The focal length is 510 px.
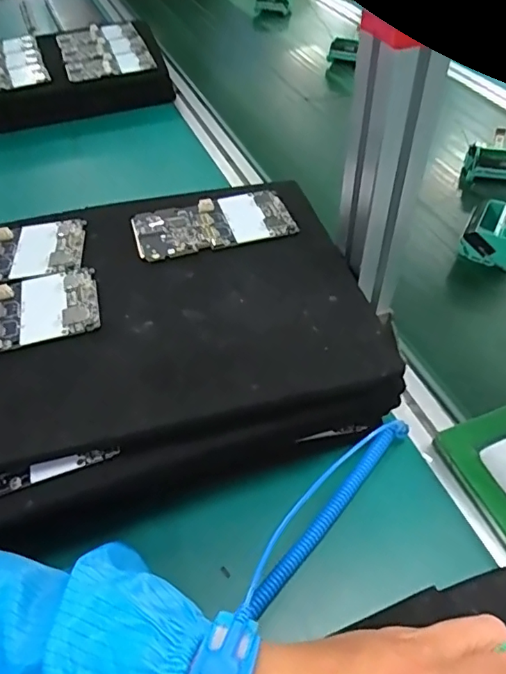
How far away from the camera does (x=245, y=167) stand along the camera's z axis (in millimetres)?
689

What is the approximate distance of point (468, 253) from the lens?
54.1cm

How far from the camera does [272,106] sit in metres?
1.164

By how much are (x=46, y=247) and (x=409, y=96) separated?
0.948ft

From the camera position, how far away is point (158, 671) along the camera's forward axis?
0.225 metres

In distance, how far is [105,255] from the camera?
408mm

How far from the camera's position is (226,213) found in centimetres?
44.0

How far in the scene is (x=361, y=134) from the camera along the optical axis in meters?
0.334

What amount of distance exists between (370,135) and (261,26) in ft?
3.226

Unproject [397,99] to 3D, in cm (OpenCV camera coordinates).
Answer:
(8.5, -13.9, 29.8)

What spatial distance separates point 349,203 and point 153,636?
298mm

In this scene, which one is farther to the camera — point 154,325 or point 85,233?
point 85,233

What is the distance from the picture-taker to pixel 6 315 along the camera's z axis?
364 mm

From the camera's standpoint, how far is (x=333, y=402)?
13.24 inches

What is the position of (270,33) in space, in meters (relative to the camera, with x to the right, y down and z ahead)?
(0.038, -0.675, 1.133)

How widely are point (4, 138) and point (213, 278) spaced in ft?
1.530

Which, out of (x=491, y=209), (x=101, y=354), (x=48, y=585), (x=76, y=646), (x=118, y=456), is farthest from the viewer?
(x=491, y=209)

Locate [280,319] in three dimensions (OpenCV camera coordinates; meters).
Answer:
(0.020, -0.012, 0.364)

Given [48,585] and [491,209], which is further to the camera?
[491,209]

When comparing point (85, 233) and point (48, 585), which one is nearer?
point (48, 585)

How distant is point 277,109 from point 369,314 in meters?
0.938

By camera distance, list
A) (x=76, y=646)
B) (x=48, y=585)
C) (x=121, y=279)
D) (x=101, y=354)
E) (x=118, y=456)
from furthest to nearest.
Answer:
(x=121, y=279) → (x=101, y=354) → (x=118, y=456) → (x=48, y=585) → (x=76, y=646)

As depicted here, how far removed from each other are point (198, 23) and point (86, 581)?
1385mm
